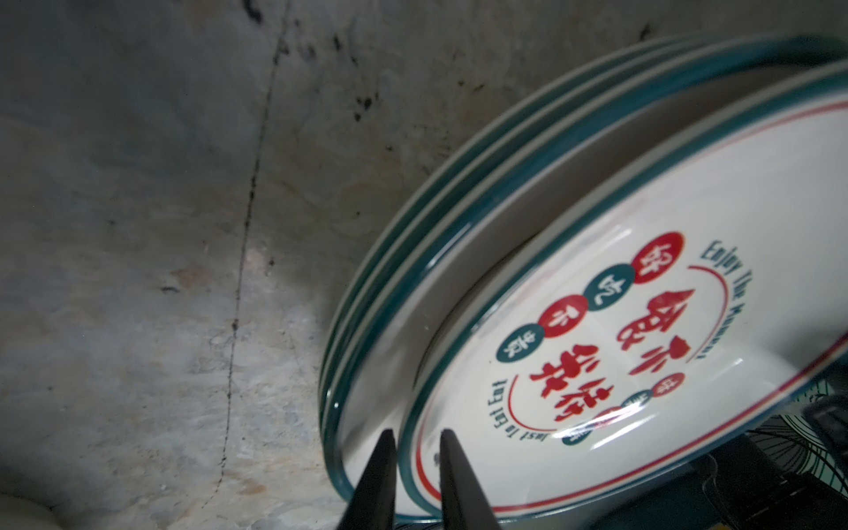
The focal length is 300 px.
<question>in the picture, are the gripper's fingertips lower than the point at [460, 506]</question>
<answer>No.</answer>
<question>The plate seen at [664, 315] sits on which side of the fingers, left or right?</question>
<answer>Right.</answer>
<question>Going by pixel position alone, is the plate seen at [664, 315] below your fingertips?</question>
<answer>No.</answer>
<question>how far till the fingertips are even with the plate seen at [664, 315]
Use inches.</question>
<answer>Approximately 1.2 inches.</answer>
